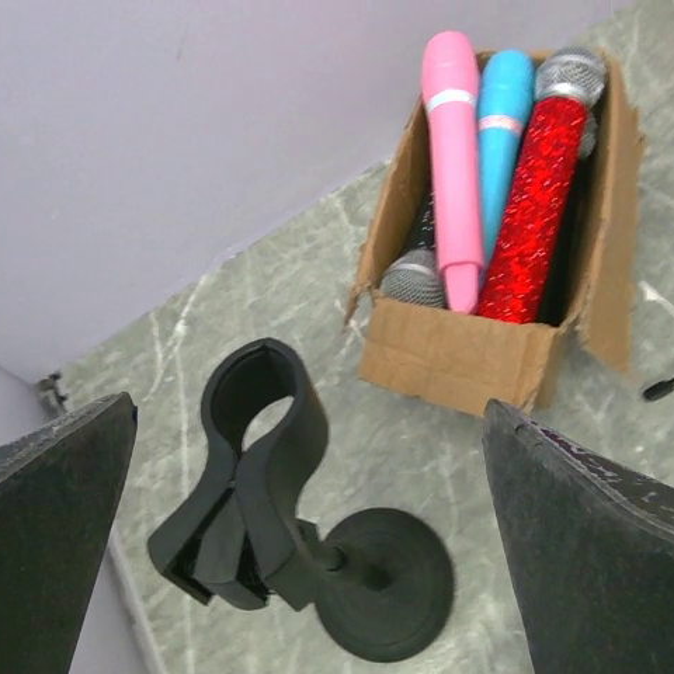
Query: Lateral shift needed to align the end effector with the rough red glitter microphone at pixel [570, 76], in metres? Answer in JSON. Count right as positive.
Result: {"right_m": 0.177}
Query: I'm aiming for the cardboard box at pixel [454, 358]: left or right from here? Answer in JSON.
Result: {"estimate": "right"}
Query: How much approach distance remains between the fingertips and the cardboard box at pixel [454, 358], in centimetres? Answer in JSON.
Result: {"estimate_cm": 16.1}
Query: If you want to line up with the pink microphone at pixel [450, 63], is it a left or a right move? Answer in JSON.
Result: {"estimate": "right"}
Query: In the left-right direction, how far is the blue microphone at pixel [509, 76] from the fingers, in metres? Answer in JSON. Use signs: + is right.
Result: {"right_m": 0.140}
